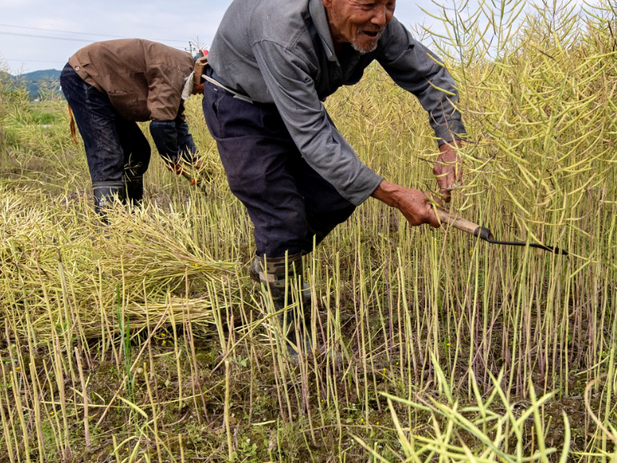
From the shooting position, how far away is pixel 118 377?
2.50 m

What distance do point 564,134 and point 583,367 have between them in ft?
2.71

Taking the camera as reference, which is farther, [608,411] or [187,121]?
[187,121]

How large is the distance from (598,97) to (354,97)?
2.44m

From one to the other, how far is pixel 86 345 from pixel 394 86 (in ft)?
8.25

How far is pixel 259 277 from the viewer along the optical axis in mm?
2939

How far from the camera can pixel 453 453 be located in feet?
3.70

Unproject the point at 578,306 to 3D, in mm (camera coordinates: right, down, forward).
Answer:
(988, 272, 2241)

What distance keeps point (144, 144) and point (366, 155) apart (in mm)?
1776

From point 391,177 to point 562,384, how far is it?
5.54 ft

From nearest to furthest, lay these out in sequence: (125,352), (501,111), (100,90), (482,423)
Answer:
(482,423) < (501,111) < (125,352) < (100,90)

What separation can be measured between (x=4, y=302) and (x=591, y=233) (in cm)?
246

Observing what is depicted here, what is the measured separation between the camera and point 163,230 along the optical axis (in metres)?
3.19

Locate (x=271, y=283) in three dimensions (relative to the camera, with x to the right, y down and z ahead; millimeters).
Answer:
(-133, 210, 2613)

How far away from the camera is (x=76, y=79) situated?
4.25 metres

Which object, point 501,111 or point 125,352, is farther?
point 125,352

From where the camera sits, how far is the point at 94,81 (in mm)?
4158

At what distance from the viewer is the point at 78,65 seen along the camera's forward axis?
166 inches

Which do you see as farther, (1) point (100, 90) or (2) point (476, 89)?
(1) point (100, 90)

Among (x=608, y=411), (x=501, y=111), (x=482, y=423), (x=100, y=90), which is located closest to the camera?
(x=482, y=423)

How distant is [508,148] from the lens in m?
1.77

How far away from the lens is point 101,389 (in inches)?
95.1

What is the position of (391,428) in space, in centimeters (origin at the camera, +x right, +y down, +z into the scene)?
(26, 60, 194)
